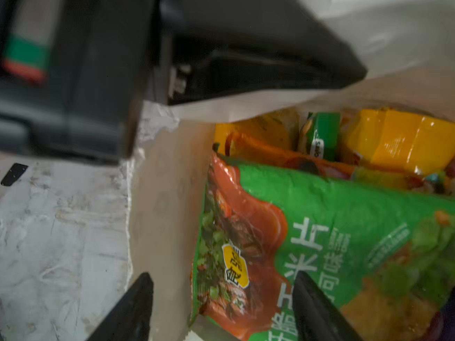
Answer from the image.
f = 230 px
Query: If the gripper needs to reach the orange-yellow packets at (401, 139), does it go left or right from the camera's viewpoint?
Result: right
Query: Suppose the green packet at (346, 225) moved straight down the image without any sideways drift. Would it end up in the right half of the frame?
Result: yes
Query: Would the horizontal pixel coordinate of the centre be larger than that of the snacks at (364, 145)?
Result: no
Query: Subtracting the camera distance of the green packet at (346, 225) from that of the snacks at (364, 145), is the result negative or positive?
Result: positive
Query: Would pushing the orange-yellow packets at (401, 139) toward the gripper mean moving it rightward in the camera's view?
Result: no
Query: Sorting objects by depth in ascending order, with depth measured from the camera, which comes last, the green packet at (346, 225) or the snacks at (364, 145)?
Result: the snacks
